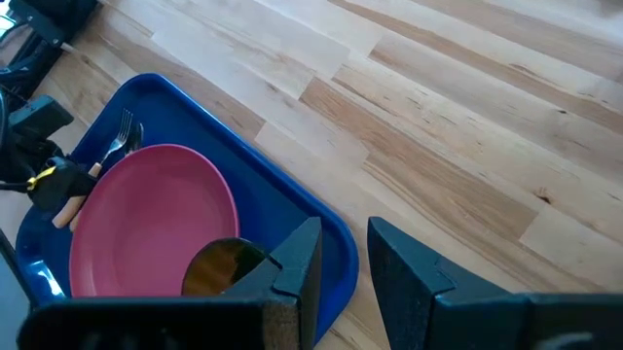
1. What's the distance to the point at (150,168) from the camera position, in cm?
43.3 centimeters
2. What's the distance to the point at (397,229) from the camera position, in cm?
9.4 centimeters
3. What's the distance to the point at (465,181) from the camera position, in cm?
32.0 centimeters
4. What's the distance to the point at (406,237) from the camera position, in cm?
8.8 centimeters
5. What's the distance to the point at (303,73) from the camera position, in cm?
41.2 centimeters
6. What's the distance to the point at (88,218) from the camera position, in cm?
43.3 centimeters
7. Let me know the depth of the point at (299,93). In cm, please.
40.7 centimeters
